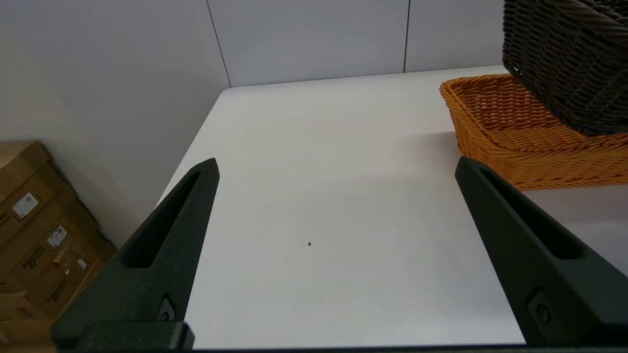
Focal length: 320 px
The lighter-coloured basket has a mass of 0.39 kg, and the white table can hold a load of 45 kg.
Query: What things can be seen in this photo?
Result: Two woven baskets, a white table, cardboard boxes, grey panels and gripper fingers
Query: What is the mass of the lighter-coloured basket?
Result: The lighter-coloured basket has a mass of 0.39 kg.
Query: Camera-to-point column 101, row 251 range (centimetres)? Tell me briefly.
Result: Close to 106.0 cm.
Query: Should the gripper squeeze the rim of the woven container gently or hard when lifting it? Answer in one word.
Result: Gently
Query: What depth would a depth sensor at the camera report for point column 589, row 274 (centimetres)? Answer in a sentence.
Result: The camera is 6.9 cm from point column 589, row 274.
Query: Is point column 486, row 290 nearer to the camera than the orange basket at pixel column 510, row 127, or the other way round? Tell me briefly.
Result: Point column 486, row 290, it seems.
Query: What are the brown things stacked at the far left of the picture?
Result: Cardboard boxes
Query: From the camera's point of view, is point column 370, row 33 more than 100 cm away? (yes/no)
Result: no
